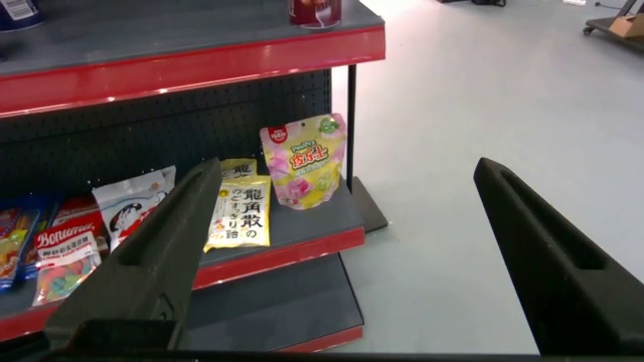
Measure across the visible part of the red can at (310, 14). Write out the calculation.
Real span ≈ 6.0 cm
Opposite edges: (290, 14), (340, 14)
Span in pixels = 340 − 290 = 50 px
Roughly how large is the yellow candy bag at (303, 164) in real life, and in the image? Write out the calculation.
Real span ≈ 15.9 cm
Opposite edges: (270, 172), (344, 155)
Span in pixels = √((344 − 270)² + (172 − 155)²) = 76 px
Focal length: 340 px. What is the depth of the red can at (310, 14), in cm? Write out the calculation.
Distance = focal length × real span / span in pixels = 340 × 6.0 / 50 = 40.8 cm
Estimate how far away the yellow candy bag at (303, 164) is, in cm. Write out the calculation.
Distance = focal length × real span / span in pixels = 340 × 15.9 / 76 = 71.1 cm
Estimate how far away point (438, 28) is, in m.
2.850
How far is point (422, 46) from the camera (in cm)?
262.1
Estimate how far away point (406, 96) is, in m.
2.143
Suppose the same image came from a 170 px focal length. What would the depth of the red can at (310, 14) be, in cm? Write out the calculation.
Distance = focal length × real span / span in pixels = 170 × 6.0 / 50 = 20.4 cm
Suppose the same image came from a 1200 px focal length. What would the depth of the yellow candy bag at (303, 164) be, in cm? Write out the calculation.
Distance = focal length × real span / span in pixels = 1200 × 15.9 / 76 = 251.1 cm
